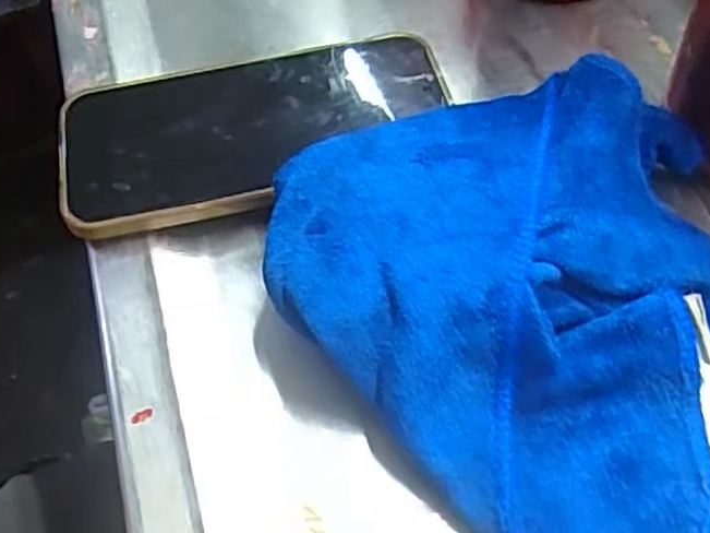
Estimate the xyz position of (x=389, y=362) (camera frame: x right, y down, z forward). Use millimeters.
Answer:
(11, 29, 240)

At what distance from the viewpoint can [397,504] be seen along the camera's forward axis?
291 mm

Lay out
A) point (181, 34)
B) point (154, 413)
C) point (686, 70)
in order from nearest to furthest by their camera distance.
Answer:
point (154, 413)
point (686, 70)
point (181, 34)

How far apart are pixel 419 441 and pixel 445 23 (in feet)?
0.688

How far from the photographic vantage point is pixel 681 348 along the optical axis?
0.249m

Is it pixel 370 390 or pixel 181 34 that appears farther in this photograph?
pixel 181 34

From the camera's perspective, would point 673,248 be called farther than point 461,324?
Yes

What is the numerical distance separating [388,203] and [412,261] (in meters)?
0.023

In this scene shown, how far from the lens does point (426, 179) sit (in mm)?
257

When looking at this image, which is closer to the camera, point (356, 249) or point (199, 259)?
point (356, 249)

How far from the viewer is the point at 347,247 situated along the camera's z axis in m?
0.248

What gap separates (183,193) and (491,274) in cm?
12.4

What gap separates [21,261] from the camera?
1144mm

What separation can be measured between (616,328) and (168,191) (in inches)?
6.57

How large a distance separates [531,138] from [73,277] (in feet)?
3.309

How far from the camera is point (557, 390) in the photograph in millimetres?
250

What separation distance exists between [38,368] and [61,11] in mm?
895

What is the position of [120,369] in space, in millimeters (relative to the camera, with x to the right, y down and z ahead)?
(-82, 36, 267)

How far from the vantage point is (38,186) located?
1111mm

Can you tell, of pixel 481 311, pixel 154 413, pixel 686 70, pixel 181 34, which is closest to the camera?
pixel 481 311

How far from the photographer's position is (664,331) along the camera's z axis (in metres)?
0.249

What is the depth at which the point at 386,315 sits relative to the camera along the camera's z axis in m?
0.240

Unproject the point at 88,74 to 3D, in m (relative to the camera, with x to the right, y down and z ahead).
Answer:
(-0.122, -0.088, 0.350)
